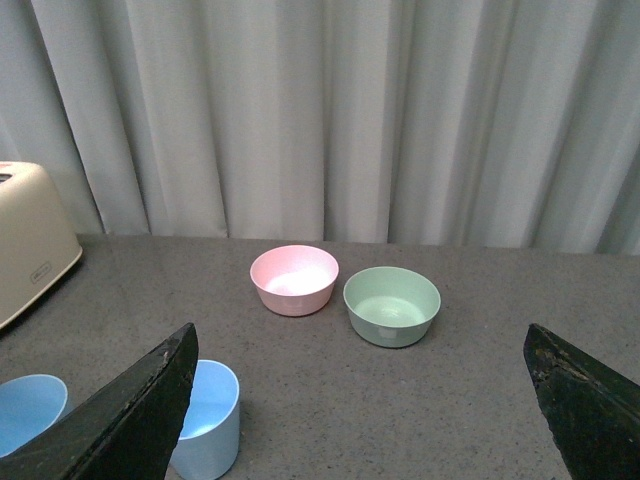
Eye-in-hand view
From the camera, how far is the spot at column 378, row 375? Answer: 44.4 cm
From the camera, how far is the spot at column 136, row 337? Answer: 49.8 cm
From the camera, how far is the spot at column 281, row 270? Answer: 59.7 cm
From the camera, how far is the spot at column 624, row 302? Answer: 55.6 cm
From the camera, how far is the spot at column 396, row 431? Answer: 38.5 cm
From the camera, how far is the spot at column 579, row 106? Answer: 59.3 cm
